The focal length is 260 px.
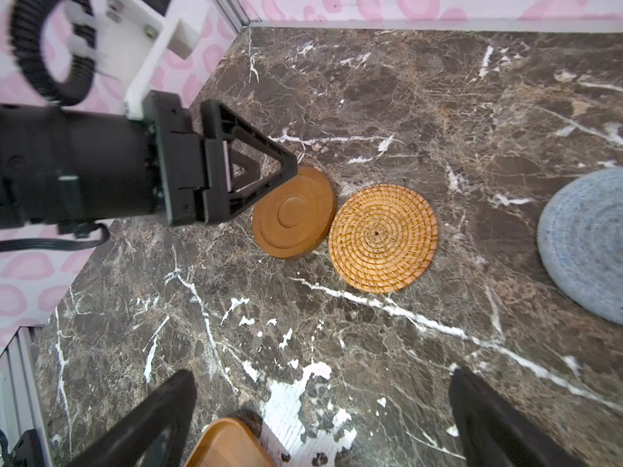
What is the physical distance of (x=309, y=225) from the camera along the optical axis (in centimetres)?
29.2

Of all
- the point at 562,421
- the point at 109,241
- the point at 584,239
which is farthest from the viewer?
the point at 109,241

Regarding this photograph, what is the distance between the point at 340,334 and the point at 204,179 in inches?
6.87

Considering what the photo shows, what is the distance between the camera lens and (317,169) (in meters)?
0.327

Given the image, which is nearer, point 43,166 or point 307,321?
point 43,166

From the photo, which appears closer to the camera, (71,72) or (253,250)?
(71,72)

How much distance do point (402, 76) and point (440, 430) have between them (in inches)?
13.33

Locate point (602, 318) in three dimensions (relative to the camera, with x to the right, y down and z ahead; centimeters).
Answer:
(19.5, 5.3, 16.8)

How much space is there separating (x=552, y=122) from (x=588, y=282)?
134mm

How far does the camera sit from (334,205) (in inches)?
11.42

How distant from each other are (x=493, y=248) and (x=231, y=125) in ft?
0.714

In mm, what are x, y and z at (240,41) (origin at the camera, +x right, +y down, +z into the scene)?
(-141, -361, 531)

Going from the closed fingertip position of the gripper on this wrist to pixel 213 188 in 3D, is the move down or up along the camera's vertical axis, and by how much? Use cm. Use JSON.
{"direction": "up", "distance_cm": 7.5}

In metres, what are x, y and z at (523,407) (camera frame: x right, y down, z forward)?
(0.143, 0.110, 0.172)

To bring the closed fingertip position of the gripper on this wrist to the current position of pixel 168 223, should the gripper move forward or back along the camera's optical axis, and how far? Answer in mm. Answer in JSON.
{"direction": "forward", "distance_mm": 50}

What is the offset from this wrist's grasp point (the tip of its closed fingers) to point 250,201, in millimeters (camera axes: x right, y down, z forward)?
(-43, -71, 84)

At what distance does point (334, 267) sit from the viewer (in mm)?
272

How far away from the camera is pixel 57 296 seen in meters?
0.555

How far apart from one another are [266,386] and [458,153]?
287 mm

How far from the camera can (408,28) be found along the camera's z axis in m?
0.340

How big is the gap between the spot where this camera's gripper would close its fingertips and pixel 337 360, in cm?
15.8

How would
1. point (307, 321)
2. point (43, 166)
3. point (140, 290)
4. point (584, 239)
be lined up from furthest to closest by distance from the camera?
point (140, 290) → point (307, 321) → point (584, 239) → point (43, 166)

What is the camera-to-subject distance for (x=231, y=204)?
0.166 meters

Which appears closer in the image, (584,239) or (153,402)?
(153,402)

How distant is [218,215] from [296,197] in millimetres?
167

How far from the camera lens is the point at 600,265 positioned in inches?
6.82

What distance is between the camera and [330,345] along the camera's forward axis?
24.7 centimetres
